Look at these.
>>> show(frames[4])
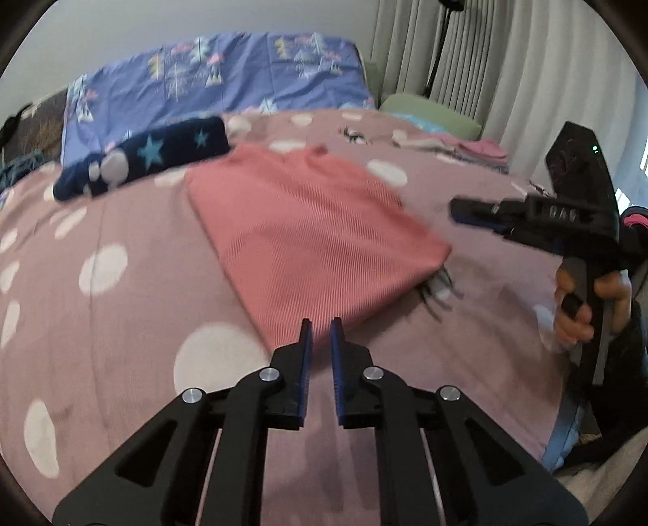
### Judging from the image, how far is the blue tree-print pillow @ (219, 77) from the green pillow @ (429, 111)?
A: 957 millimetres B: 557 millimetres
A

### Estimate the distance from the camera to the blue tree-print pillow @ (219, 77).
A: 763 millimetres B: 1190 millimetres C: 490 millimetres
A

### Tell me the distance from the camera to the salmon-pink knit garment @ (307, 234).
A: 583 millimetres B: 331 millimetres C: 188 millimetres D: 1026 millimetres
C

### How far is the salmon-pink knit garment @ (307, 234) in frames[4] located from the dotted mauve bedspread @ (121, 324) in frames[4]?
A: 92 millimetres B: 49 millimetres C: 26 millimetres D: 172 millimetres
D

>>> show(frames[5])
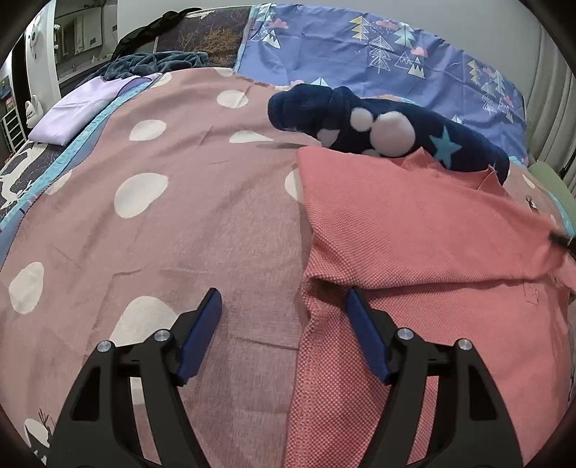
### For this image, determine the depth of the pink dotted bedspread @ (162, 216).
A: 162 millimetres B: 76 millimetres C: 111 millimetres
A

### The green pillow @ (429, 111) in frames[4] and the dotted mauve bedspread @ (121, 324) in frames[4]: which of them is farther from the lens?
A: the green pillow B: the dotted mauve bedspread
A

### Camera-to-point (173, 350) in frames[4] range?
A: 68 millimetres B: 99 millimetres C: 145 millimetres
C

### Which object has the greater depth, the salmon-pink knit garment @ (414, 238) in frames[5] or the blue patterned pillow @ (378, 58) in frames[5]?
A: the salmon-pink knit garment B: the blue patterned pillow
B

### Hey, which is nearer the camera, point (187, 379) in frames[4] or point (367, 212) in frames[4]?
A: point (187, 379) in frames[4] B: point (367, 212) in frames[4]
A

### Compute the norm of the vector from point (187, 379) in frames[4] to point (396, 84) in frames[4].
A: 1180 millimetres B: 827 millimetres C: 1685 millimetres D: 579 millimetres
C

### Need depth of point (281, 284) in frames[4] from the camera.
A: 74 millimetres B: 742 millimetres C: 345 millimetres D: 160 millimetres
D

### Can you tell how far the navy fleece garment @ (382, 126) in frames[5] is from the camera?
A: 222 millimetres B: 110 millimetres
A

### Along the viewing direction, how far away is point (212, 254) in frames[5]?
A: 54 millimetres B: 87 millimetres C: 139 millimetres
C

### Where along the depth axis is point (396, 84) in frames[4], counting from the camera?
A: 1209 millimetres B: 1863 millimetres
A

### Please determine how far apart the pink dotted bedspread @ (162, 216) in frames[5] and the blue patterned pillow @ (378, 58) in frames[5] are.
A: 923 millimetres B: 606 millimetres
A

